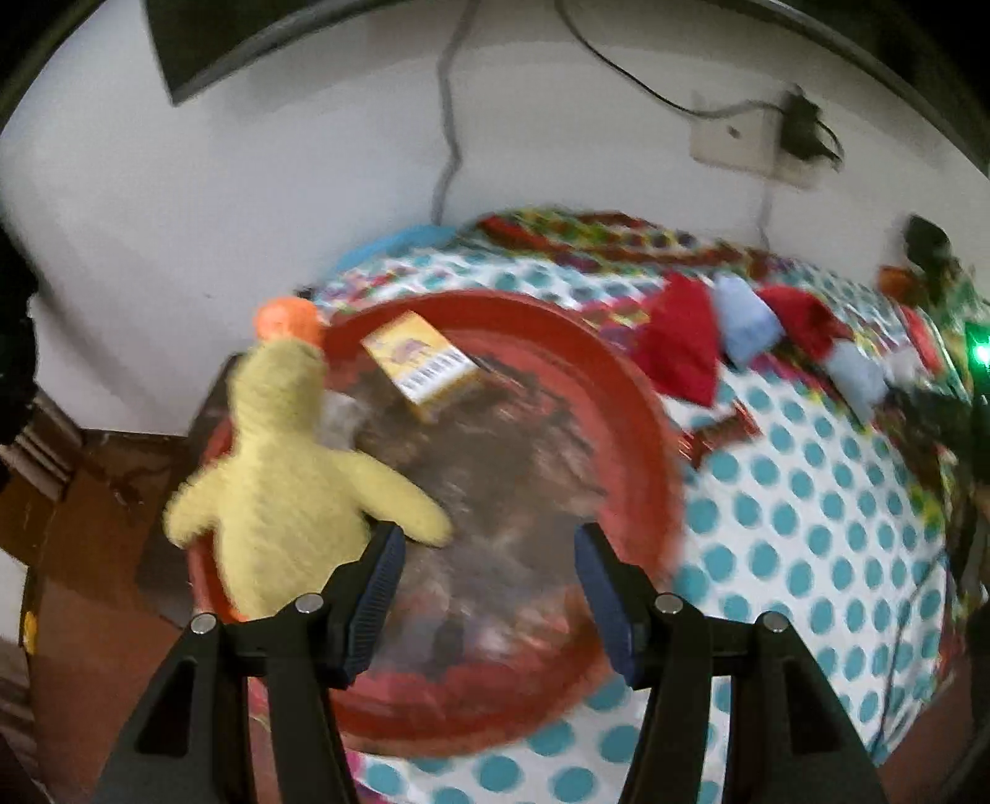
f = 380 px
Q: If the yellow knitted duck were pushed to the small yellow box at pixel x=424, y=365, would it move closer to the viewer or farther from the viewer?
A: farther
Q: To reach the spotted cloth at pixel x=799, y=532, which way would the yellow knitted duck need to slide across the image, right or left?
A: right
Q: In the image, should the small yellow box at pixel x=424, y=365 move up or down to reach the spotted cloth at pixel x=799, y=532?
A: down
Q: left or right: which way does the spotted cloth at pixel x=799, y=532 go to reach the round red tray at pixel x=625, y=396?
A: left
